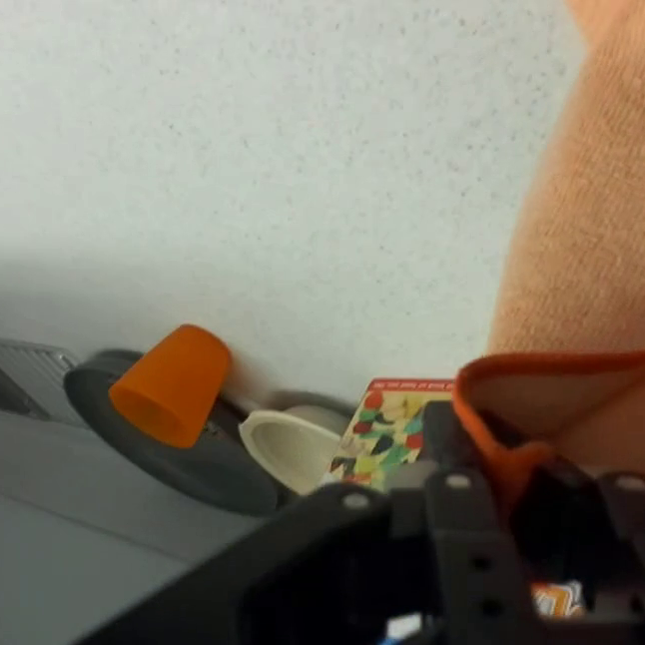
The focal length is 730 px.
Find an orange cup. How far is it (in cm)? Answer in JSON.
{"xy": [166, 390], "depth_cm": 54.9}
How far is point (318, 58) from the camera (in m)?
0.34
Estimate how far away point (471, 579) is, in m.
0.10
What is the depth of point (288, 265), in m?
0.47
